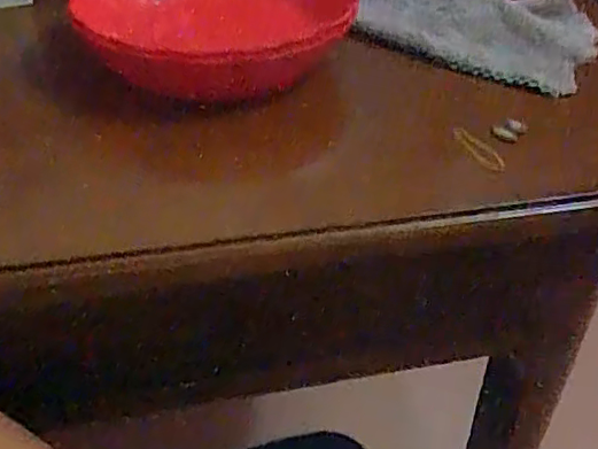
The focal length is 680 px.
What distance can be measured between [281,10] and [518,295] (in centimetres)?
32.2

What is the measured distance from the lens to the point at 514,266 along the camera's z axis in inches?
18.01

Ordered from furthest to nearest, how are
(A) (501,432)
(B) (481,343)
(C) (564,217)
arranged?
(A) (501,432) > (B) (481,343) > (C) (564,217)

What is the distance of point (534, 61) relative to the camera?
52.5 centimetres

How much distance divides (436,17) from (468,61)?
0.06m

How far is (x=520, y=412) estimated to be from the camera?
605 mm

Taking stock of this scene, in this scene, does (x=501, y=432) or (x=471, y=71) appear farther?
(x=501, y=432)

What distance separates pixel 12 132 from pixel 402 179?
373mm

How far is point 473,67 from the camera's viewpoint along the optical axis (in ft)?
1.77

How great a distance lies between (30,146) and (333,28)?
1.022 ft

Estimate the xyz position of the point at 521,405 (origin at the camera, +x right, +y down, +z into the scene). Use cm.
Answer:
(19.2, 15.5, 60.1)

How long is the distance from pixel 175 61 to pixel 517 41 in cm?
30.0

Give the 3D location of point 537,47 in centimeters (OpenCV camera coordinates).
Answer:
(19.3, -14.4, 53.9)

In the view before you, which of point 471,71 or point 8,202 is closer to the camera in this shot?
point 471,71

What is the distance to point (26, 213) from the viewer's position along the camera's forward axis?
2.214 feet

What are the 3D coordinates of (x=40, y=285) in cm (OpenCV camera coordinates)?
(-22.7, 5.2, 60.4)

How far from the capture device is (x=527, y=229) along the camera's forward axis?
42.9 cm

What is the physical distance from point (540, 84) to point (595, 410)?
65.33 inches

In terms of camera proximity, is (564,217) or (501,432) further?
(501,432)

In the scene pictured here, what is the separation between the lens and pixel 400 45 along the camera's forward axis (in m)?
0.56

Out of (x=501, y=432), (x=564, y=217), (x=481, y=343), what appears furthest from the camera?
(x=501, y=432)

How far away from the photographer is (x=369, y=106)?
59.9 cm

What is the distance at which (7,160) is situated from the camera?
647 millimetres
